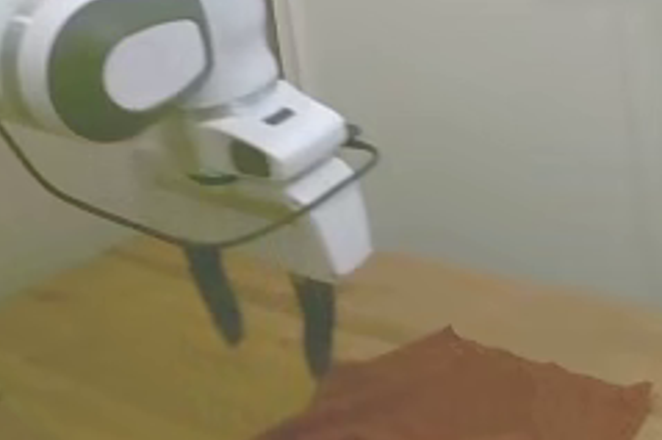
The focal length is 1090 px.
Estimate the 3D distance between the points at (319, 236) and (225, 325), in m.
0.176
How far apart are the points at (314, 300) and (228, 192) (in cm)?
9.4
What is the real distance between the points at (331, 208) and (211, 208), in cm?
11.0
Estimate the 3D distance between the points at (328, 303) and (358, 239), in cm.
7.7
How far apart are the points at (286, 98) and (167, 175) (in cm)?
12.2
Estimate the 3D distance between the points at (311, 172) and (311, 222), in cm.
3.1
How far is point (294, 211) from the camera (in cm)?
70.3
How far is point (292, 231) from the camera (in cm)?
70.9
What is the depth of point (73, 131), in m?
0.613
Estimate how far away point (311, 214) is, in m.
0.681
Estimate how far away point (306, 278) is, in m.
0.732
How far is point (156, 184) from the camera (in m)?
0.789
